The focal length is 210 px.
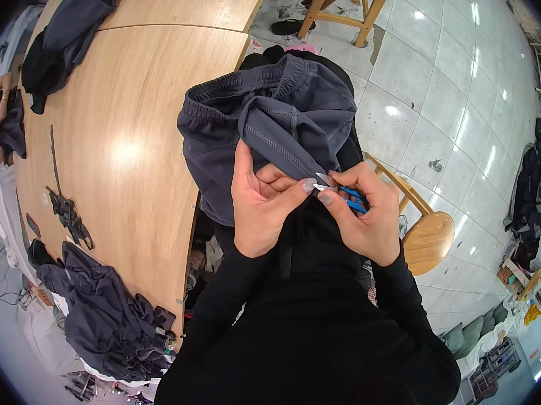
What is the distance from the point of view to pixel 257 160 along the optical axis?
26.5 cm

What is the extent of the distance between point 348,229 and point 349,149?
18.6 centimetres

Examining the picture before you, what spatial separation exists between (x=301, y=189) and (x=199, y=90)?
0.210 meters

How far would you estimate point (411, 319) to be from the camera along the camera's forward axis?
0.284 meters

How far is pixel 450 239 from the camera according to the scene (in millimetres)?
605

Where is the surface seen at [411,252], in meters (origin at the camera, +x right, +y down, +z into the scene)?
(0.515, 0.185, 0.615)

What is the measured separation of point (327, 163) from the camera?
10.86 inches

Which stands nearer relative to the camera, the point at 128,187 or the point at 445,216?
the point at 128,187

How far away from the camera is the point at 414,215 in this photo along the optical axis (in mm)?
1359

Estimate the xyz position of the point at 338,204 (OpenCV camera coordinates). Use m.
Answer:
(0.079, 0.002, 0.235)

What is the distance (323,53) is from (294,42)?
167 mm

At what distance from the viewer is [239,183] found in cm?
25.2

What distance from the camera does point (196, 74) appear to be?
0.296 meters

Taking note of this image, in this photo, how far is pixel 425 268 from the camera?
64.4cm

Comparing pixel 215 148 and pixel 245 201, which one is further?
pixel 215 148

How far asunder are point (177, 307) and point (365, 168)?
64.1 centimetres

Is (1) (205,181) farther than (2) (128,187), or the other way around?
(2) (128,187)

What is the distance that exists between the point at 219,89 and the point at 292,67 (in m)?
0.118

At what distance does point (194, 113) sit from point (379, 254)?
1.038 ft

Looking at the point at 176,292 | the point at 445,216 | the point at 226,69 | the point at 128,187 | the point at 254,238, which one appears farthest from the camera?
the point at 445,216

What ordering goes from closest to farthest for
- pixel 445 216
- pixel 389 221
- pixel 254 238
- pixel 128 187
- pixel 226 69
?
pixel 389 221, pixel 254 238, pixel 226 69, pixel 128 187, pixel 445 216

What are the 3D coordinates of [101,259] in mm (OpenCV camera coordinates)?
(-565, 192, 503)

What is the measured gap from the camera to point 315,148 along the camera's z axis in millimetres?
276
